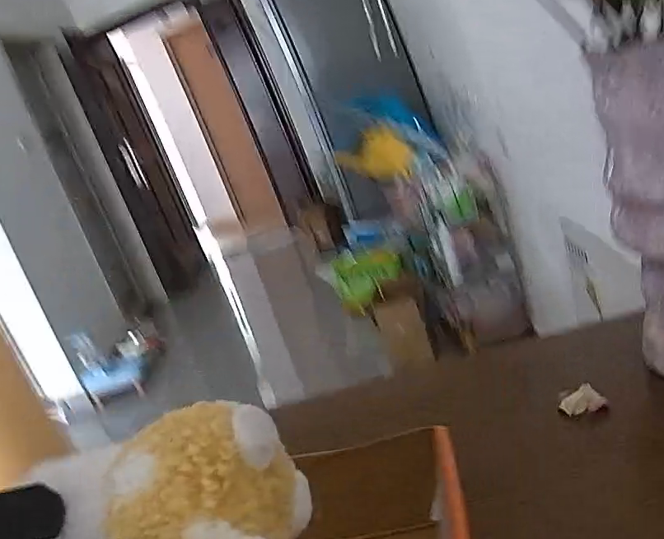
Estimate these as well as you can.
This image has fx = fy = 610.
Which lies at a shorter distance from the camera: pixel (329, 220) or pixel (198, 36)?
pixel (329, 220)
Which lies at a shorter distance from the camera: pixel (279, 93) or pixel (30, 420)?
pixel (30, 420)
Which lies at a shorter distance from the camera: pixel (72, 223) or pixel (259, 166)?
pixel (72, 223)
how far away is pixel (465, 41) from the camera in this shot
[m]
1.67
Calculate the distance from pixel (279, 93) to pixel (329, 220). [m]
1.18
